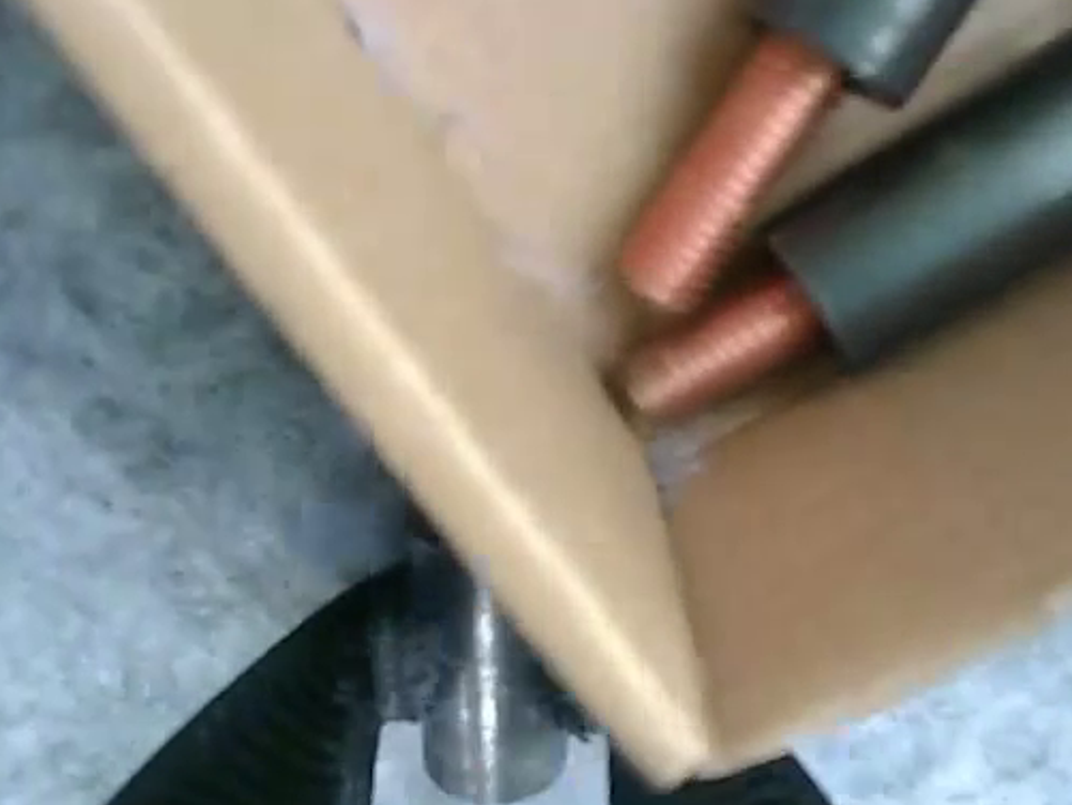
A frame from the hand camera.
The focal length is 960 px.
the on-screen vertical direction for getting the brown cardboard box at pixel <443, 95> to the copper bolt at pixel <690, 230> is down
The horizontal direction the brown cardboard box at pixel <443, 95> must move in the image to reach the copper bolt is right.
